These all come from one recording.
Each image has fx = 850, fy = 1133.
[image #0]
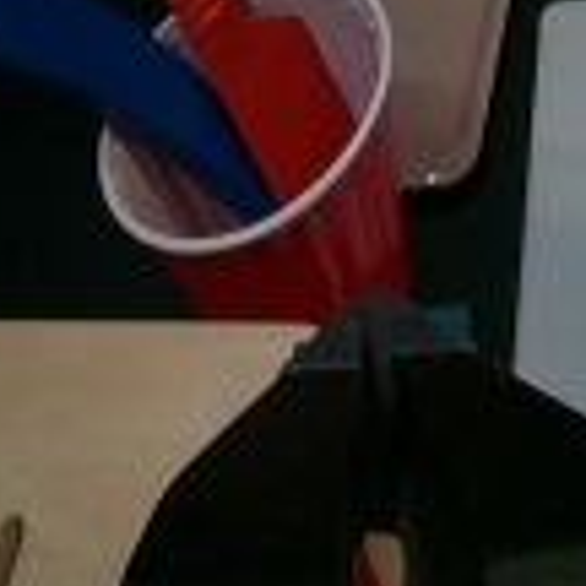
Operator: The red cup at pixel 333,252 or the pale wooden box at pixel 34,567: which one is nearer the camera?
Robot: pale wooden box
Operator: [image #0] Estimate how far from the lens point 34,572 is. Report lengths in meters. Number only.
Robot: 0.21
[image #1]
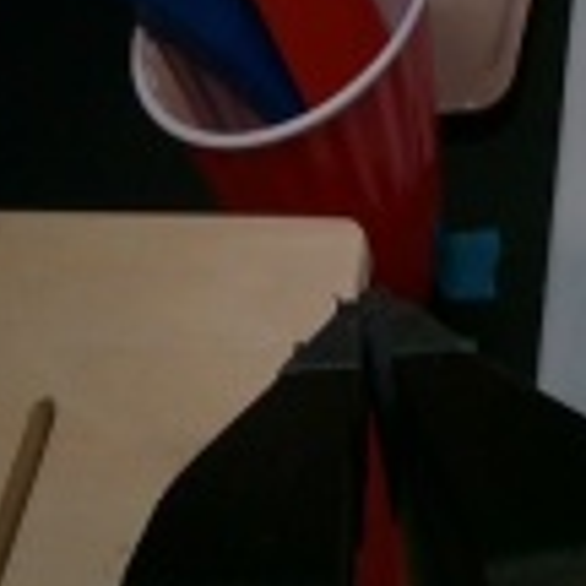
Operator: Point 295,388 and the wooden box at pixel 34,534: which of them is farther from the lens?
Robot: wooden box at pixel 34,534
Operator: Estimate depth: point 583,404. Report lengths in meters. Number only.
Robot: 0.28
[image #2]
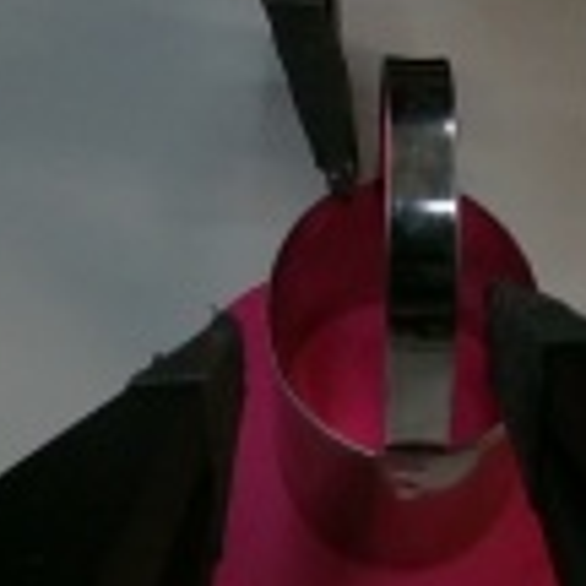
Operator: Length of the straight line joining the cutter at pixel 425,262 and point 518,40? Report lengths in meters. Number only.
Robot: 0.16
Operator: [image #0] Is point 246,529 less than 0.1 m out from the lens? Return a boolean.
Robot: True
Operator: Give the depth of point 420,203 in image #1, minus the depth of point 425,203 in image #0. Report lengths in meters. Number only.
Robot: -0.08
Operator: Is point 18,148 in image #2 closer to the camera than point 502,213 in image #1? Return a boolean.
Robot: True
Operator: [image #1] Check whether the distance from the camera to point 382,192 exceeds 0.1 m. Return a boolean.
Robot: True
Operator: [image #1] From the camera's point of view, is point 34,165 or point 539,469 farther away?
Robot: point 34,165
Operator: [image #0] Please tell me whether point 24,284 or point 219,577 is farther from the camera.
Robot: point 24,284
